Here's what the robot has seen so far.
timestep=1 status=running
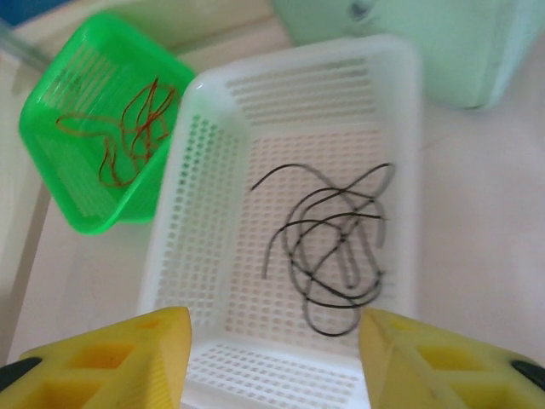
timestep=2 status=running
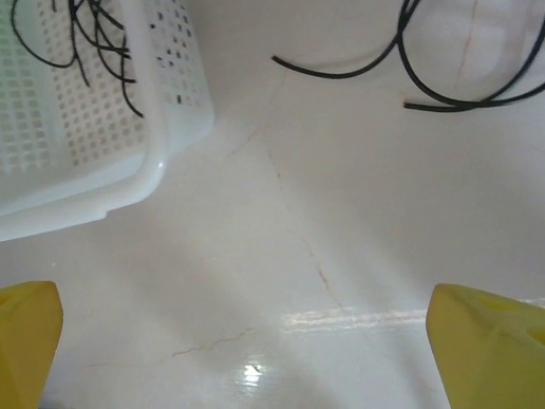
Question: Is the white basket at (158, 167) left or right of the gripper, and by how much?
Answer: That's 4.3 centimeters to the left.

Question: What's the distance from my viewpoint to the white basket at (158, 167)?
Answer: Approximately 20.9 centimeters.

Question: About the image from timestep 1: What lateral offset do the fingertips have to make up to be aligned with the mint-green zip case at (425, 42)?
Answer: 13.2 centimeters to the right, roughly.

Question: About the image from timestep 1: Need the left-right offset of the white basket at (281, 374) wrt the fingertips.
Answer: About 0.8 centimeters to the right.

